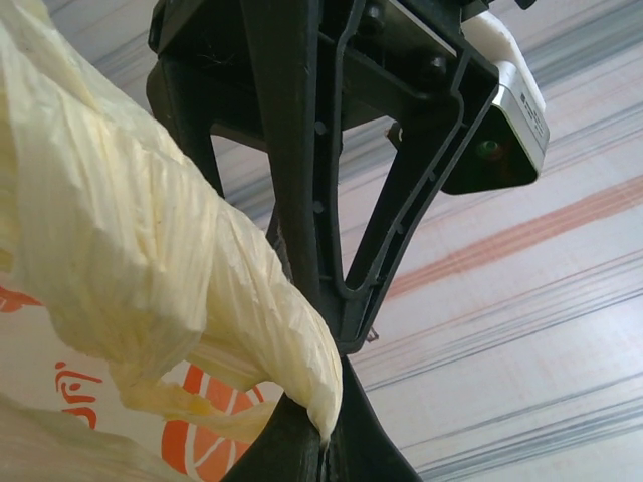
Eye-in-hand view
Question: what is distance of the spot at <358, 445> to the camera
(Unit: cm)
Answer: 6.0cm.

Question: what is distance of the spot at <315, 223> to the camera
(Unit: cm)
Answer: 9.0cm.

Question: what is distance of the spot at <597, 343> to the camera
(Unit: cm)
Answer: 51.6cm.

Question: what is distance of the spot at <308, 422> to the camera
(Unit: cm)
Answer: 6.8cm.

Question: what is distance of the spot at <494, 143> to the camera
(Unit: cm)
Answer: 13.4cm.

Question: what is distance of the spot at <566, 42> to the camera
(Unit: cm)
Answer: 70.0cm.

